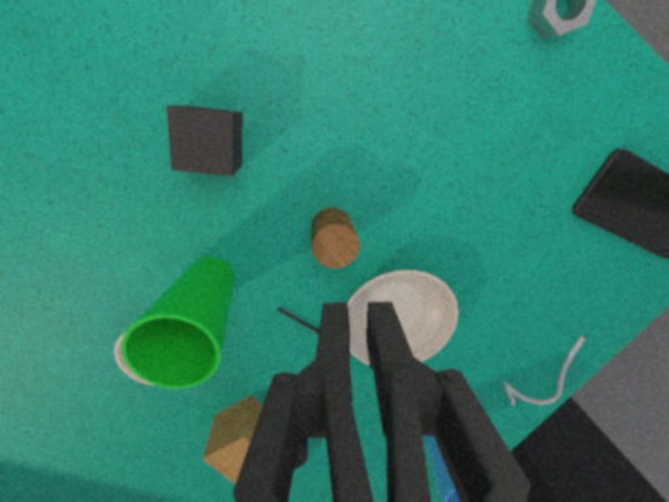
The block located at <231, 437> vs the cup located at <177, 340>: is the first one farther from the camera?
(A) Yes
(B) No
(A) Yes

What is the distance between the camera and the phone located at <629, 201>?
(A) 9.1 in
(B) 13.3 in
(B) 13.3 in

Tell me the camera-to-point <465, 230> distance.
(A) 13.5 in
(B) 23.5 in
(A) 13.5 in

